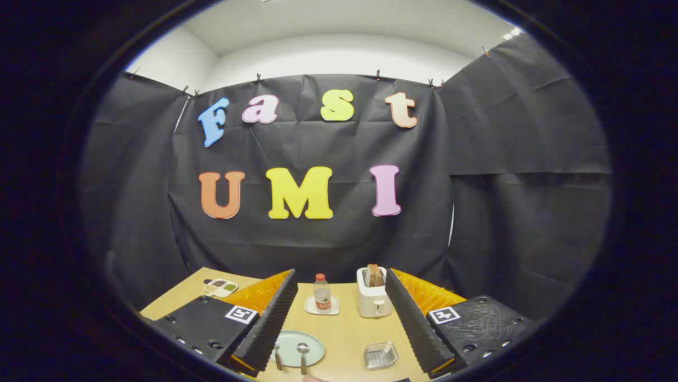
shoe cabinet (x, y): Not in this picture
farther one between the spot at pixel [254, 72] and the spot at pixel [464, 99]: The spot at pixel [254, 72]
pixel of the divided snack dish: [220, 287]
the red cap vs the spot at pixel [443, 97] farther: The spot at pixel [443, 97]
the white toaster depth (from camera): 48.2 cm
